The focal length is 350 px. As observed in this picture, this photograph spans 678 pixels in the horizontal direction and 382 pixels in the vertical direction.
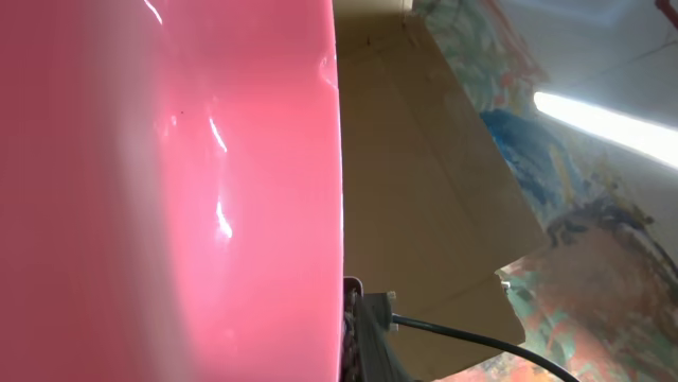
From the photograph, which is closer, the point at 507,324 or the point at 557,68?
the point at 507,324

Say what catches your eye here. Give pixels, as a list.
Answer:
- scoop (159,191)

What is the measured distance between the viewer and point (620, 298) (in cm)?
187.6

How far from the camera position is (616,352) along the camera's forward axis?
1.837 meters

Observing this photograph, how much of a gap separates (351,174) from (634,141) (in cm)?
157.3

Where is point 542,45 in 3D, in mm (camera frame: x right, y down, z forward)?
(1239, -894, 2076)

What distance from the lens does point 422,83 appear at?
80.3 centimetres

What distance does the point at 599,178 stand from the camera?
77.20 inches

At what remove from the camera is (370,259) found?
75.4cm

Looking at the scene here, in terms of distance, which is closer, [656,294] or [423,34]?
[423,34]

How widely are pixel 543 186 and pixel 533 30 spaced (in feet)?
3.160

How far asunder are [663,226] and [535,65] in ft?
3.784

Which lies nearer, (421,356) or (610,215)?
(421,356)

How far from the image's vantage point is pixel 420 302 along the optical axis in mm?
732

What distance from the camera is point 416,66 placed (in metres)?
0.809

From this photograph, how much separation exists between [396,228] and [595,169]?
1.829 meters

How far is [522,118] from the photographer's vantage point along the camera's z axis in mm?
2077

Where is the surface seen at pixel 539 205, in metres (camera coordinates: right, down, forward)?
(1.169, 0.078, 1.998)
